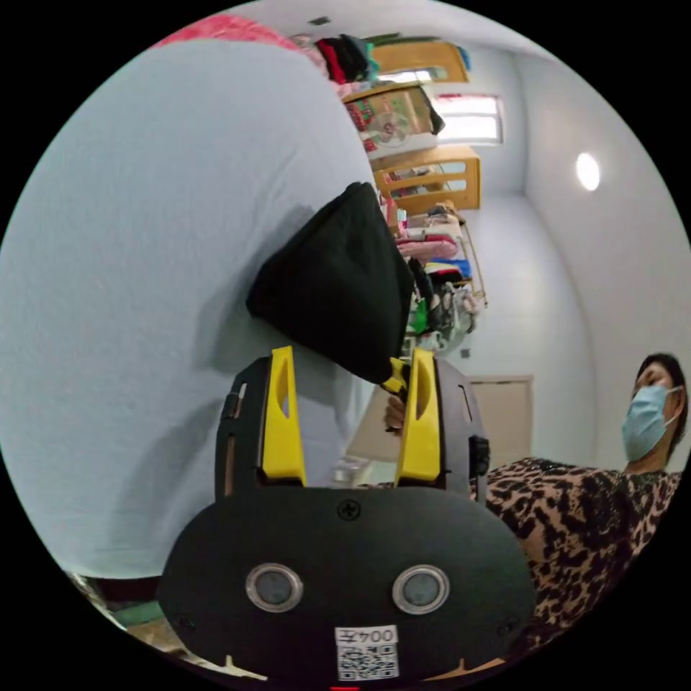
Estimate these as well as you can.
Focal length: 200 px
Need depth of the spot at pixel (468, 275) from the camera. Measure in centimetres. Just the number.
Answer:
209
how far away is the spot at pixel (453, 220) from the camera in this shot
Measure in centimetres. Just the number.
Answer:
226
The spot at pixel (459, 311) closer than 100 cm to the lens?
Answer:
No
Taking depth into account, what's the distance between the spot at pixel (468, 275) and the spot at pixel (453, 220) (centimetres)? Just the number.
Answer:
93
